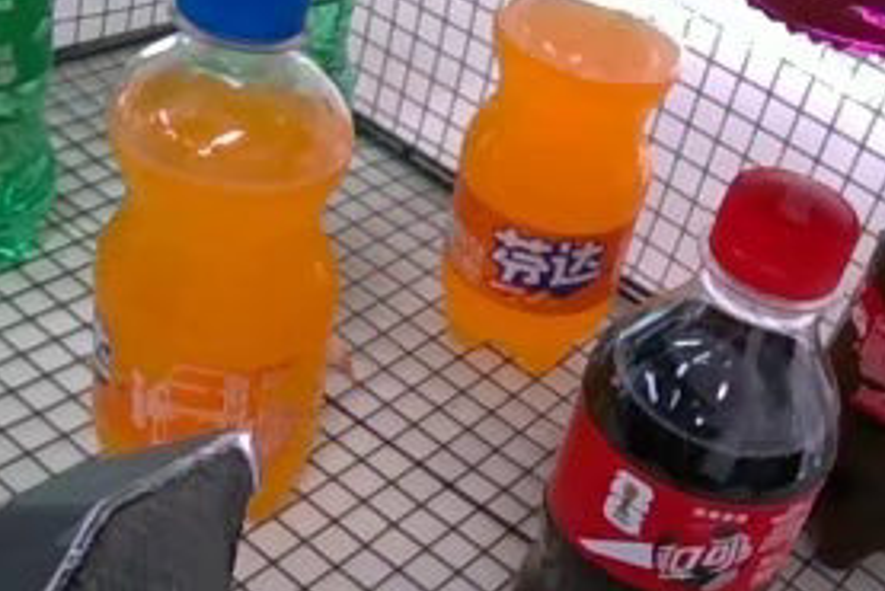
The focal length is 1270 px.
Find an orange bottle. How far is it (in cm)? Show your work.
Pixel: (557, 170)
Edges: (483, 105), (647, 146)
Apparent size = √((647 − 483)² + (146 − 105)²) = 169 px
True size ≈ 5.2 cm
Depth = focal length × true size ÷ apparent size = 1270 × 5.2 ÷ 169 = 39.1 cm
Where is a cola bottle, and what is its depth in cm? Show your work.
Pixel: (698, 448)
Edges: (577, 414), (814, 493)
Apparent size = √((814 − 577)² + (493 − 414)²) = 250 px
True size ≈ 5.6 cm
Depth = focal length × true size ÷ apparent size = 1270 × 5.6 ÷ 250 = 28.4 cm
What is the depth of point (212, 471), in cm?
9.0
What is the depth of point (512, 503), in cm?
40.3
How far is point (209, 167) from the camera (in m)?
0.284
